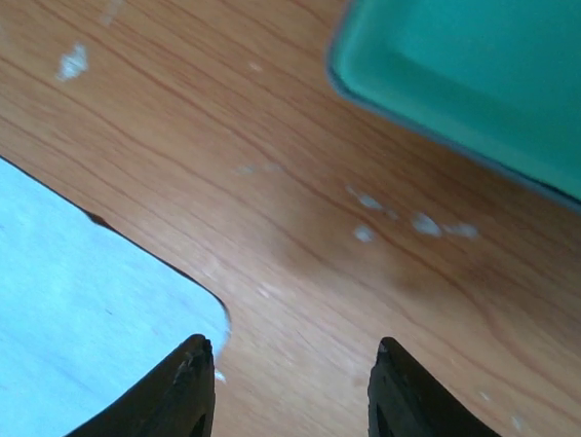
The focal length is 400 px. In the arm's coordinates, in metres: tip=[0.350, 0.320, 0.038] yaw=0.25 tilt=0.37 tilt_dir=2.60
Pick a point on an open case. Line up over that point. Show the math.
Open case: at (493, 62)
Going straight down, the gripper lands at: (316, 304)
Offset right in the image ≈ 0.043 m
Offset up in the image ≈ 0.066 m
Image right, in the arm's axes = (cos(yaw), sin(yaw)) = (cos(0.25), sin(0.25)) = (0.969, 0.247)
Image up, in the arm's axes = (-sin(yaw), cos(yaw)) = (-0.247, 0.969)
Move = offset right · image right + offset up · image up = 0.043 · (0.969, 0.247) + 0.066 · (-0.247, 0.969) = (0.025, 0.075) m
Goal = tip + move = (0.350, 0.320) + (0.025, 0.075) = (0.375, 0.395) m
Length of the move = √(0.025² + 0.075²) = 0.079 m
Lined up to begin with (within 0.02 m)? 0.079 ≥ 0.02, so no
